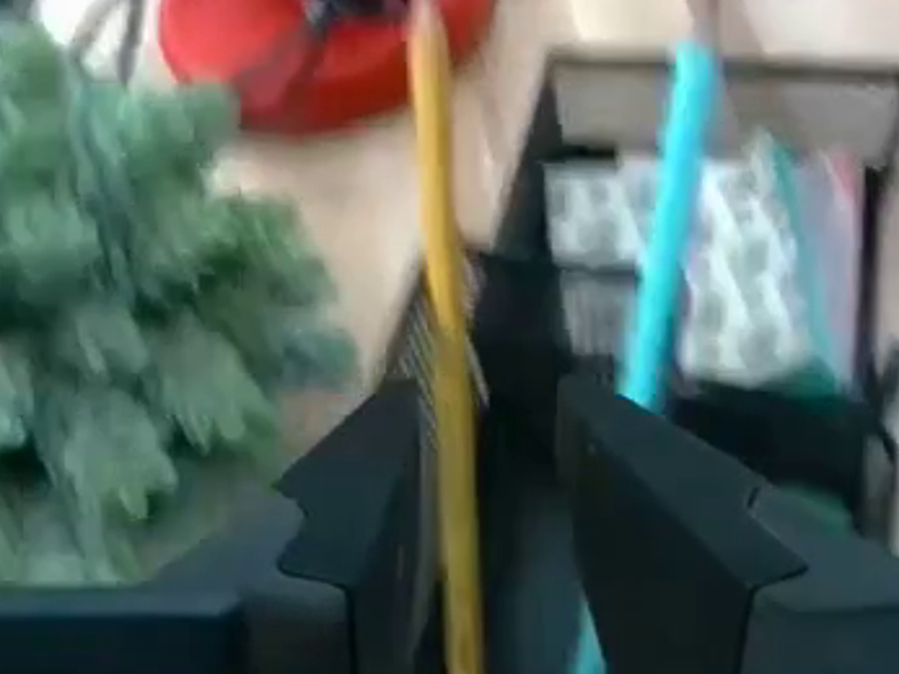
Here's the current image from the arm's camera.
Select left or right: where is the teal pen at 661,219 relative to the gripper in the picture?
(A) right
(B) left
A
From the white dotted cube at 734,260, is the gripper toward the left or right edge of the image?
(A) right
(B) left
B
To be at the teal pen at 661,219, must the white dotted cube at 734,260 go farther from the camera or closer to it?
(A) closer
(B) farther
A
